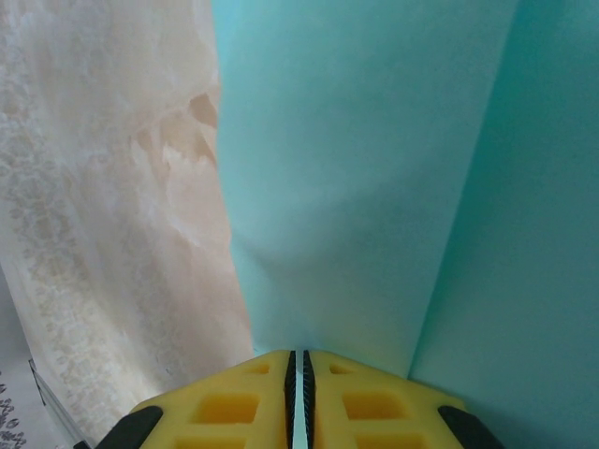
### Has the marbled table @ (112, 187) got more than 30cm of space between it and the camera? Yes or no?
no

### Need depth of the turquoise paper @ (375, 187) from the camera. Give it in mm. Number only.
70

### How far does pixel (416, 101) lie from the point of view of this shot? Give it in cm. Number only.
6.0

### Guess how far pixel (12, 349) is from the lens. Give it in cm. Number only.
51.7

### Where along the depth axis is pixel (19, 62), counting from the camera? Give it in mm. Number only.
191

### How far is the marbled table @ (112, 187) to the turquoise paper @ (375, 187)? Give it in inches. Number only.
4.8

